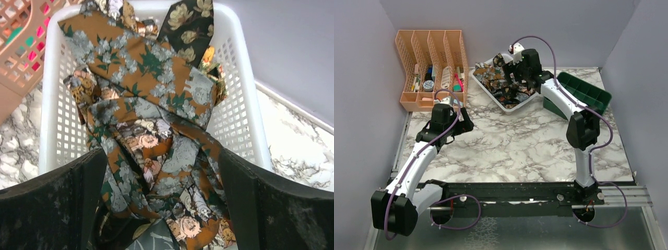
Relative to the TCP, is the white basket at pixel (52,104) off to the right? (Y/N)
N
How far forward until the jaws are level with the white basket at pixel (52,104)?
Around 0.097 m
